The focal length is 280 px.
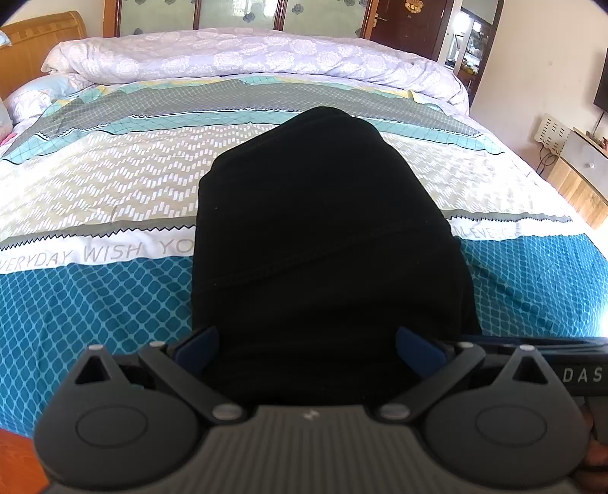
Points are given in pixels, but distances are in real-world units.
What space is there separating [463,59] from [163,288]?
3.430 metres

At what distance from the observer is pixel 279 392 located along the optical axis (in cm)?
12.8

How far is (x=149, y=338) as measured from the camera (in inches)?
6.53

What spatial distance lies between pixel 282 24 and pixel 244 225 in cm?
230.5

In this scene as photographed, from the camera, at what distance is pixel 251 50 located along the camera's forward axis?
813 mm

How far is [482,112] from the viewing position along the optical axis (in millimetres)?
1705

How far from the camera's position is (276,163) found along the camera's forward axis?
0.188m

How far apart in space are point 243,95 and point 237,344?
0.626 m

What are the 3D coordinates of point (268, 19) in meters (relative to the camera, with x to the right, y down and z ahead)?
(-0.329, -1.839, 1.553)

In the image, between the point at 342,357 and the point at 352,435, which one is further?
the point at 342,357

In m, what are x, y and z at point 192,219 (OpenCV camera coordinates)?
(-0.118, -0.041, 0.261)

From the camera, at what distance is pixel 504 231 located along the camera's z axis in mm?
358

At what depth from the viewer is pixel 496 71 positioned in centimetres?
144.0

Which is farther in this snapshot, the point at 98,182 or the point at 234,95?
the point at 234,95

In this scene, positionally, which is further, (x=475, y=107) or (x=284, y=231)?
(x=475, y=107)

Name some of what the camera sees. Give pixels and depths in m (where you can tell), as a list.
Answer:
- black pants [315, 227]: 0.161 m
- rumpled lilac floral duvet [247, 61]: 0.808 m
- bed [45, 288]
- patterned quilt [95, 189]: 0.275 m

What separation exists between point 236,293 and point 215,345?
0.104ft

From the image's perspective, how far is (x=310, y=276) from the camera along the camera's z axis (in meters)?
0.149
